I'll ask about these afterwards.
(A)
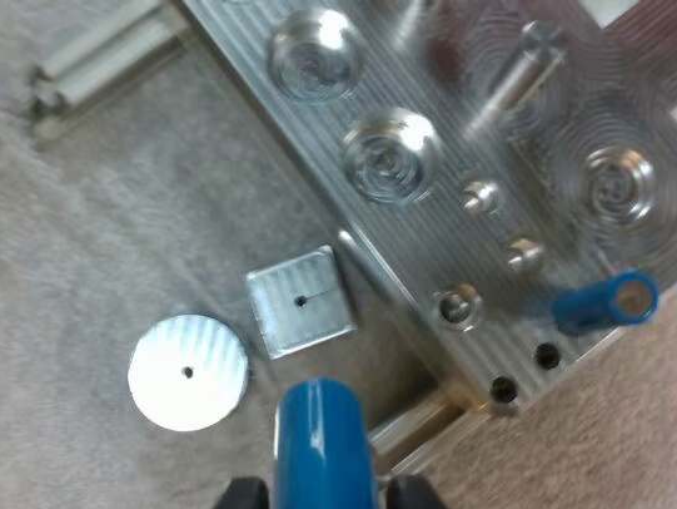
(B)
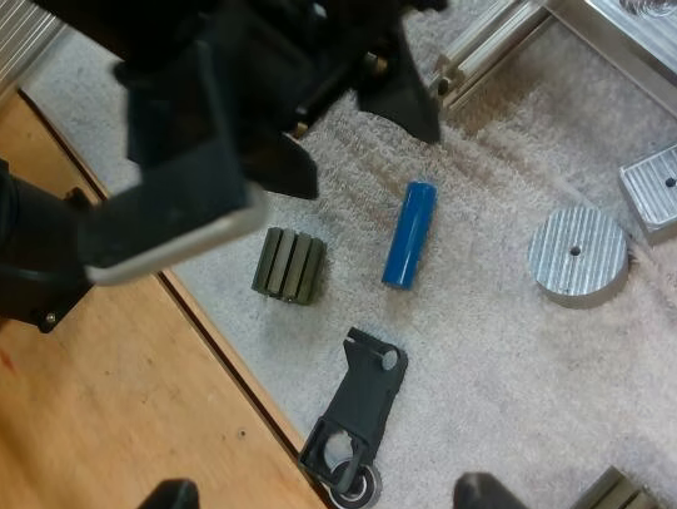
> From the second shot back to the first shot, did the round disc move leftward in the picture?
yes
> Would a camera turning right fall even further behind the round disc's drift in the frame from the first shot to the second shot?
no
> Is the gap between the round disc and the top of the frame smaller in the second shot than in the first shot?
yes
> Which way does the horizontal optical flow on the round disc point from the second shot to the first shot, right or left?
left
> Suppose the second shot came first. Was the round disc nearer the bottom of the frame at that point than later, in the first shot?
no
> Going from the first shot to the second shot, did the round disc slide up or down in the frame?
up
